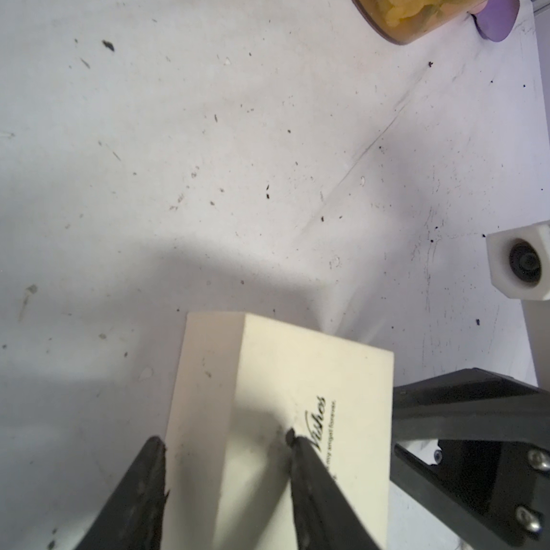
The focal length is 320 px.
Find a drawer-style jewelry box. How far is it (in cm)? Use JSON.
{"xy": [300, 377], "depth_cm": 10.1}
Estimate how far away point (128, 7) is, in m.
0.115
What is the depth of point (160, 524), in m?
0.088
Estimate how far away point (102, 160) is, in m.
0.106
